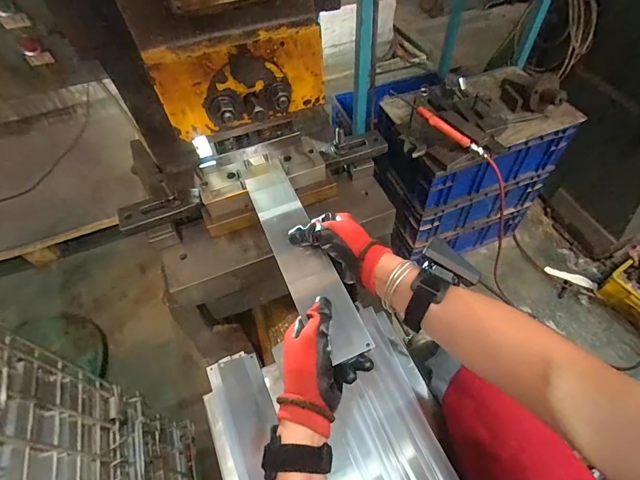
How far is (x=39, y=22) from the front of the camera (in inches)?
19.79

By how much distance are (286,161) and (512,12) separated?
2271mm

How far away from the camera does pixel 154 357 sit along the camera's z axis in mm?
1267

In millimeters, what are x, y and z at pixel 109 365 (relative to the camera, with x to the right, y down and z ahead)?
(-652, 391, 1194)

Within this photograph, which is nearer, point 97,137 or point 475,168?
point 475,168

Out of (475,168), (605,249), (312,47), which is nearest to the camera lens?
(312,47)

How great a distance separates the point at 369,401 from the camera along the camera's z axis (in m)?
0.52

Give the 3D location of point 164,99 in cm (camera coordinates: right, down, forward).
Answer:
(-14.8, -13.5, 36.3)

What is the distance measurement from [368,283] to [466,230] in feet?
2.87

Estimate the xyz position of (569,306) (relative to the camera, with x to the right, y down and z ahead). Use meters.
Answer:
(0.827, 0.221, 1.158)

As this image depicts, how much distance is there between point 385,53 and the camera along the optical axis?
1970 millimetres

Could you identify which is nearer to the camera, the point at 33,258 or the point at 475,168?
the point at 475,168

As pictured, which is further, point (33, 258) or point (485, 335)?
point (33, 258)

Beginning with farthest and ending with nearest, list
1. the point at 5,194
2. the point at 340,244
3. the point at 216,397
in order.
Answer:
1. the point at 5,194
2. the point at 216,397
3. the point at 340,244

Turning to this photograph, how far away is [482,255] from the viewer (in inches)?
52.00

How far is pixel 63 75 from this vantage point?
0.56 meters

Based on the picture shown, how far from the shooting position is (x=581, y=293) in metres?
1.17

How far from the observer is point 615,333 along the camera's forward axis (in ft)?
3.50

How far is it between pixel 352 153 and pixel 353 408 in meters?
0.40

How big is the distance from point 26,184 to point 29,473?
1193 millimetres

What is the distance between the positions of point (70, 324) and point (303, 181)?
1.06 metres

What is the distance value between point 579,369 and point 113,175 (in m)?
1.49

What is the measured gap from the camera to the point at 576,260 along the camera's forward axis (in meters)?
1.23
